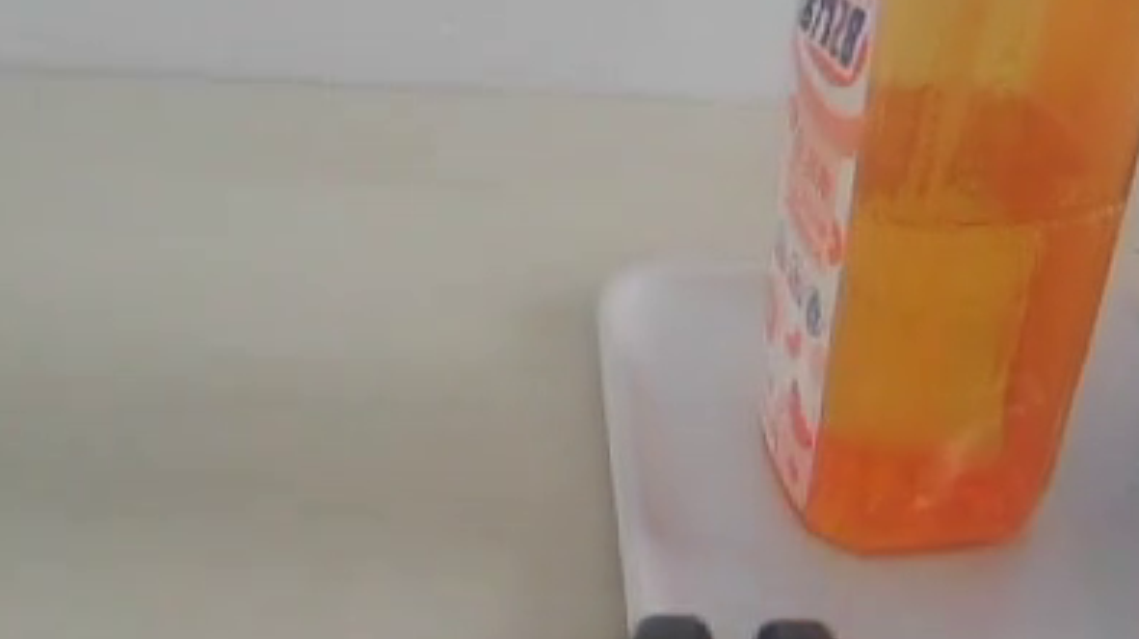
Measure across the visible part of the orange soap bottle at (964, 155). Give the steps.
True size ≈ 9.1 cm
Edges: (788, 132), (1135, 178)
Size in the image = sqrt((1135 - 788)^2 + (178 - 132)^2) = 350 px
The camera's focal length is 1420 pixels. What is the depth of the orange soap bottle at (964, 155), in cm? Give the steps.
Distance = focal length * true size / size in the image = 1420 * 9.1 / 350 = 36.9 cm
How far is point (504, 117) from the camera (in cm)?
63.9
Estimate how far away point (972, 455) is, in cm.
39.2
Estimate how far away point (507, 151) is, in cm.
61.0
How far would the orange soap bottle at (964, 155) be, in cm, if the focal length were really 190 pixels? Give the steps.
Distance = focal length * true size / size in the image = 190 * 9.1 / 350 = 4.9 cm
